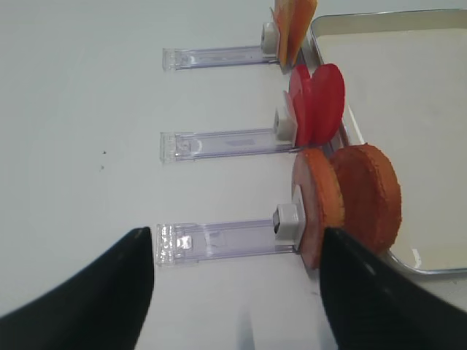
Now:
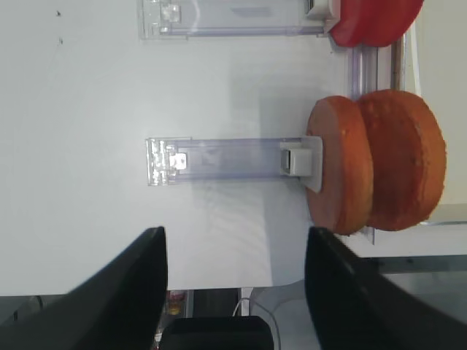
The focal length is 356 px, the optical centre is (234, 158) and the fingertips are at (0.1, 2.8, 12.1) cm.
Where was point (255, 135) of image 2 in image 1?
[250, 219]
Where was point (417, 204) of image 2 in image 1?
[383, 200]
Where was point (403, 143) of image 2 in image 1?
[358, 166]
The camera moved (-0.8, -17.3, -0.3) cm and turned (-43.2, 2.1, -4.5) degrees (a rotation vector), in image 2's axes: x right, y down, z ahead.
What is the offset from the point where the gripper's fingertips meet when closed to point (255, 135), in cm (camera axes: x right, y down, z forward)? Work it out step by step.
Same point in image 1: (250, 219)
Lens distortion: small
Corrected for the turn = (250, 219) rotated by (43.2, -2.1, 4.5) degrees = (245, -76)
Shift in y = -76 - 135 = -211 px
Pixels from centre = -76 - 158 = -234 px
Depth = (focal length * move down - pixels from centre * move ahead) / shift = (356 * (-17.3) - (-234) * (-0.3)) / (-211) = (-6158.8 - 70.2) / (-211) = -6229 / (-211) = 29.5 cm
Right of the camera = (x - centre x) * depth / focal length = (255 - 234) * 29.5 / 356 = 1.7 cm
Down from the camera = (y - centre y) * depth / focal length = (135 - 158) * 29.5 / 356 = -1.9 cm
Offset = (right, down, depth) - fingertips = (1.7, -1.9, 29.5) - (0.1, 2.8, 12.1) = (1.6, -4.7, 17.4) cm
Between the fingers? no
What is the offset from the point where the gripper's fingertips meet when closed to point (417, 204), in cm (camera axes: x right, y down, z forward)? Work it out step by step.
Same point in image 1: (383, 200)
Lens distortion: small
Corrected for the turn = (383, 200) rotated by (43.2, -2.1, 4.5) degrees = (405, -87)
Shift in y = -87 - 204 = -291 px
Pixels from centre = -87 - 158 = -245 px
Depth = (focal length * move down - pixels from centre * move ahead) / shift = (356 * (-17.3) - (-245) * (-0.3)) / (-291) = (-6158.8 - 73.5) / (-291) = -6232.3 / (-291) = 21.4 cm
Right of the camera ~ 10.8 cm
Down from the camera ~ 2.7 cm
Offset = (right, down, depth) - fingertips = (10.8, 2.7, 21.4) - (0.1, 2.8, 12.1) = (10.7, -0.1, 9.3) cm
Between the fingers? no
